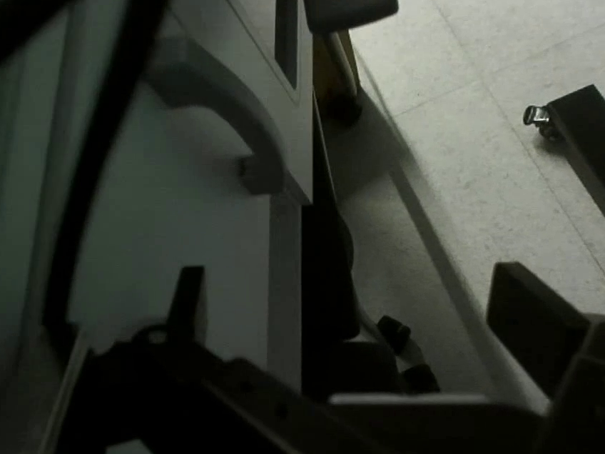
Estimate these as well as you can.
(1) distance from camera to the spot at pixel [419, 247], in mm? A rough figure will do. Digits only.
Solution: 943
(2) does the spot at pixel [238, 10] exceed 500 millimeters in distance from the camera
(yes/no)
Solution: No
(3) How far is the spot at pixel [486, 10] from me, looking through this camera, in mm? A rough figure will do. Digits only.
Solution: 1057
(4) Quick one: depth of the spot at pixel [555, 122], in mm? A rough figure will do. Digits only.
Solution: 859
(5) Tell me if the spot at pixel [231, 245] is nearer to the camera than 430 millimeters. (yes/no)
Solution: Yes
(6) How much distance separates the camera from the spot at pixel [95, 310], in mm? A rough figure will do. Digits only.
Solution: 150
